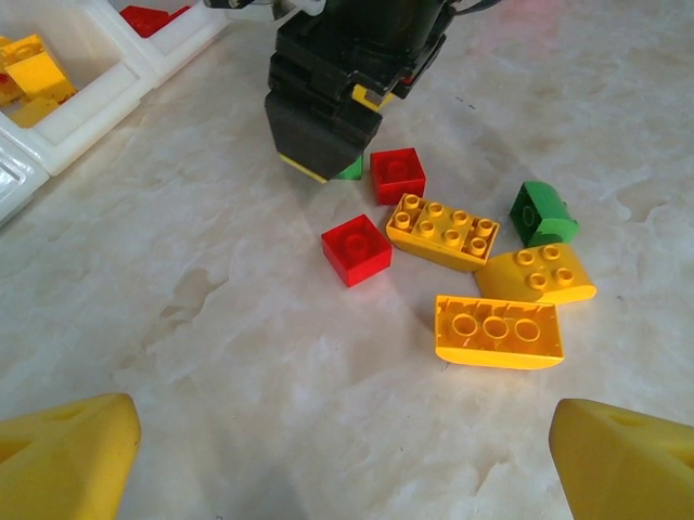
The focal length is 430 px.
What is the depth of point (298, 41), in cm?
19.8
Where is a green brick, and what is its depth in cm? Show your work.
Location: (540, 217)
Opposite edges: (521, 188), (556, 241)
Span in pixels = sqrt((556 - 521)^2 + (241 - 188)^2) = 64 px
True span: about 4.0 cm
Distance from the camera = focal length * true span / span in pixels = 430 * 4.0 / 64 = 26.9 cm
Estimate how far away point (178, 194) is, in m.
0.32
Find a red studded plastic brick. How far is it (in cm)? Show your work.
Location: (358, 251)
Opposite edges: (331, 263), (383, 235)
Span in pixels = sqrt((383 - 331)^2 + (263 - 235)^2) = 59 px
True span: about 3.6 cm
Distance from the camera = focal length * true span / span in pixels = 430 * 3.6 / 59 = 26.2 cm
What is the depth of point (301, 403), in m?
0.23
